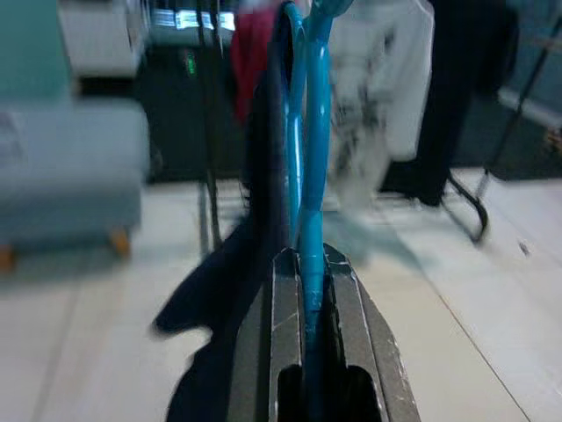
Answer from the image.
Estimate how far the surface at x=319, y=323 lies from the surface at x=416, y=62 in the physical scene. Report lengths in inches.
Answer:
roughly 35.3 in
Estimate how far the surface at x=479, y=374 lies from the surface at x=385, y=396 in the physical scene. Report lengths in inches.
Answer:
roughly 39.1 in
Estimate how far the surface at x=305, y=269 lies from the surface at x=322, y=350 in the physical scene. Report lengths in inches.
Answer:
roughly 0.7 in
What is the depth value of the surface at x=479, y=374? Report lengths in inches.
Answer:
roughly 33.9 in
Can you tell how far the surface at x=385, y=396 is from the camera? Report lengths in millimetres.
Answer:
roughly 62 mm
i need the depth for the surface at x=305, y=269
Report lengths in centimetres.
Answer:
roughly 8.6 cm
